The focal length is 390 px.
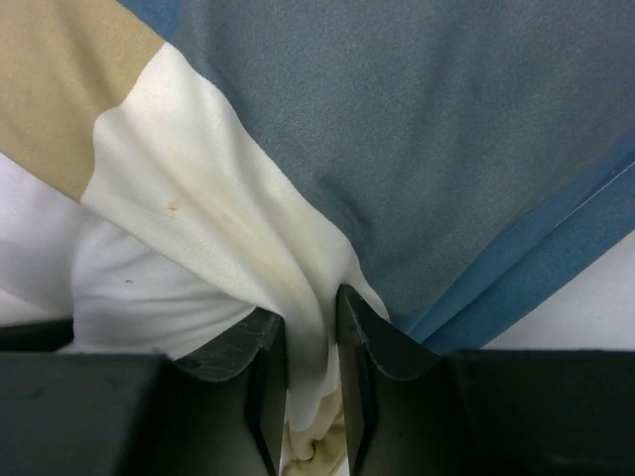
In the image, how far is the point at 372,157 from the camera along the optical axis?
5.26 inches

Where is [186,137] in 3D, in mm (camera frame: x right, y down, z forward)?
(-43, -36, 125)

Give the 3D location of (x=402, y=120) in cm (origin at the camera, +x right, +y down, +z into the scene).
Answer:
(3.1, -4.3, 13.1)

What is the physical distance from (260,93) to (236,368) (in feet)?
0.307

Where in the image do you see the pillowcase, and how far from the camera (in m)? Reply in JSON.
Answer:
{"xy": [397, 130], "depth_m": 0.132}

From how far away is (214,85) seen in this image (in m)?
0.123

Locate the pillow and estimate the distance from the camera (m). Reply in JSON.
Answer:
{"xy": [140, 288], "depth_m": 0.142}

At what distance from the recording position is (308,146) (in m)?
0.130

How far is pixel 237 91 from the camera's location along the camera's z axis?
4.92 inches

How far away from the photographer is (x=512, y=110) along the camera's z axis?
13.3 centimetres

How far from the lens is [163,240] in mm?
126

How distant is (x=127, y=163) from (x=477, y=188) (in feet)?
0.412

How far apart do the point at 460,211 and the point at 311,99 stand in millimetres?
70

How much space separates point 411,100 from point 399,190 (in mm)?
32

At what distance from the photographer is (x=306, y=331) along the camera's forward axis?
0.128 meters

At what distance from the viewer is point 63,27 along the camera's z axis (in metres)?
0.121
